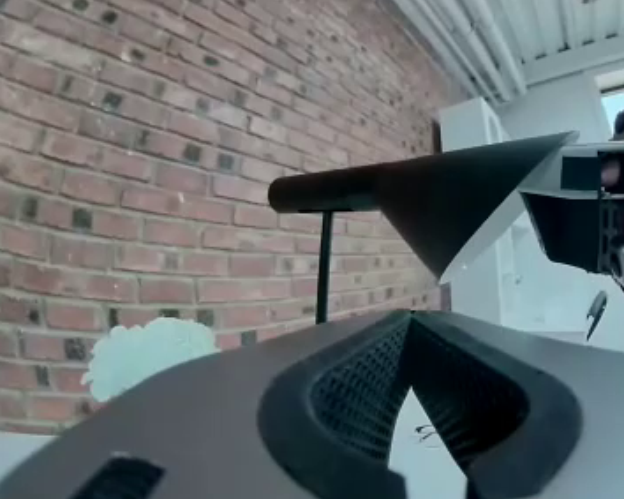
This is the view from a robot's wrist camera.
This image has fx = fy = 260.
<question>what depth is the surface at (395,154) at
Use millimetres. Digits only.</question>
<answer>1047</answer>
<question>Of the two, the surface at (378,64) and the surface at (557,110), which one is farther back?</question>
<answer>surface at (557,110)</answer>
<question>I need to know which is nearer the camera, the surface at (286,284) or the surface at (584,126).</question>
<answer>surface at (286,284)</answer>
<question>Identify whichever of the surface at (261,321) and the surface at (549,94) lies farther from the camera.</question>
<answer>surface at (549,94)</answer>
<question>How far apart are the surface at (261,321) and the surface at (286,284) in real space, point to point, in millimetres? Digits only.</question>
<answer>113</answer>
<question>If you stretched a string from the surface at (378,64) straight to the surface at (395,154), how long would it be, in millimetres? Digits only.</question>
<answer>436</answer>
